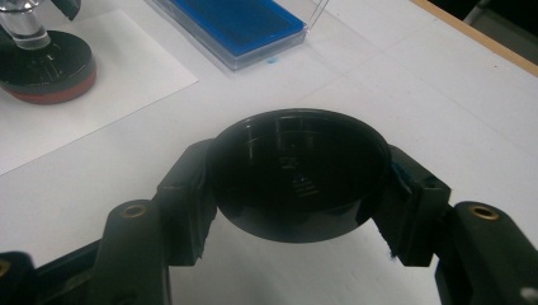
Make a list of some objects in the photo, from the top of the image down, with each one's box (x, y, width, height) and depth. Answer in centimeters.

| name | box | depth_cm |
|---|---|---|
| blue ink pad | [155, 0, 151, 70] | 22.0 |
| white paper sheet | [0, 10, 197, 165] | 19.2 |

